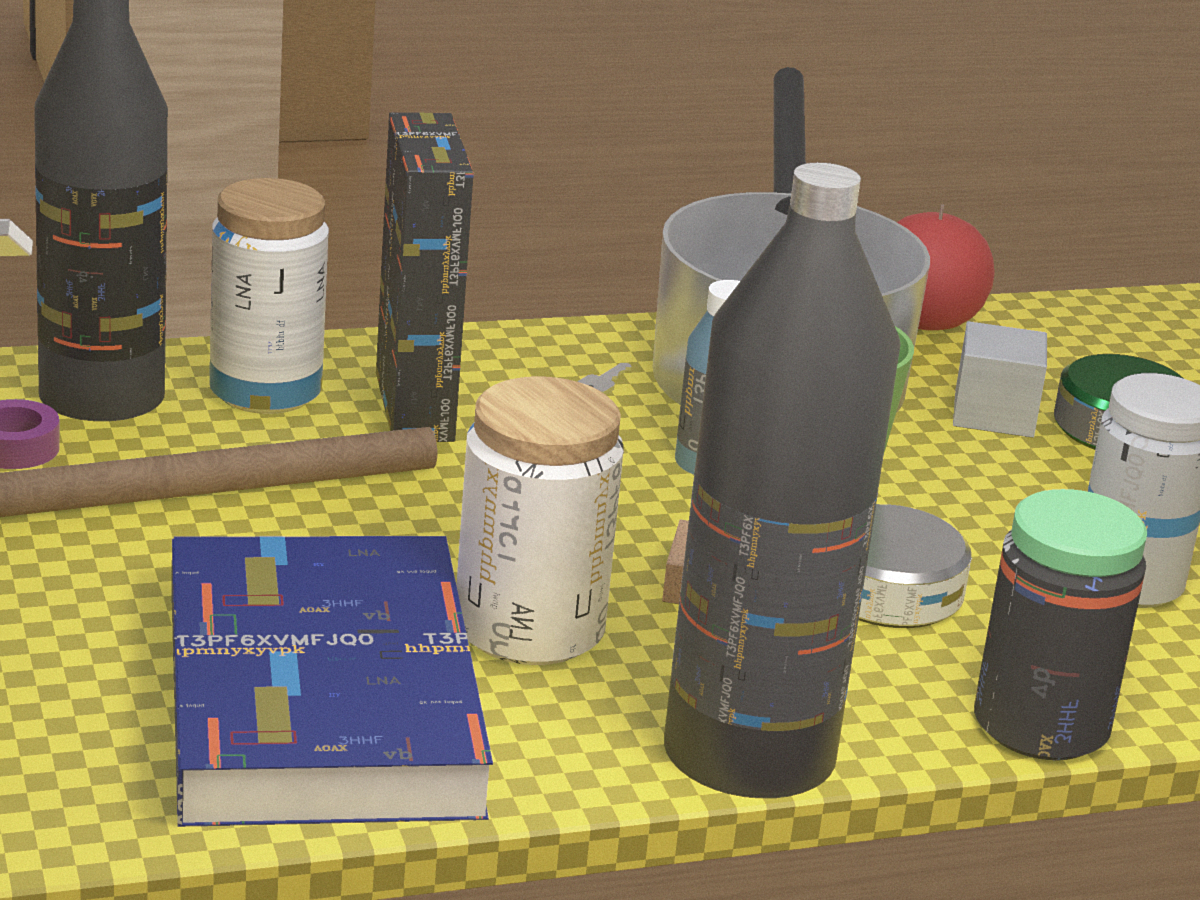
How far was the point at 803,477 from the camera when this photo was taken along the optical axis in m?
1.212

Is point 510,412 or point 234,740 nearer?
point 234,740

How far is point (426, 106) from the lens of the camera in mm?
4169

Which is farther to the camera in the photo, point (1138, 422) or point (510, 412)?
point (1138, 422)

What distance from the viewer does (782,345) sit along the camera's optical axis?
1.190 m

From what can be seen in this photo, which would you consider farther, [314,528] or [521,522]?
[314,528]

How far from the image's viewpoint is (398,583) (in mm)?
1383

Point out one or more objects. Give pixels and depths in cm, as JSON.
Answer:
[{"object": "jar", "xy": [539, 519], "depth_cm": 133.8}]

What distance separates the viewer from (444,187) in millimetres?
1518

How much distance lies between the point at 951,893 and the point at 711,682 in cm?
125.7

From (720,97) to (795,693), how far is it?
3.132 meters

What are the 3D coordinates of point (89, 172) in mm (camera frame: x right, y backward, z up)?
(-292, -1509, 159)

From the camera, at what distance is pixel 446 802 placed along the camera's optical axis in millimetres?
1255

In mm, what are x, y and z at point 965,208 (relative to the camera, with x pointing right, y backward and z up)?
(551, -3983, 364)

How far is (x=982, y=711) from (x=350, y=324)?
7.115 feet

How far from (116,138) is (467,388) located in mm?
287

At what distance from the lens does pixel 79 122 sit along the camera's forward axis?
149.7cm

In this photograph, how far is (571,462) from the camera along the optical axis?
1329 millimetres
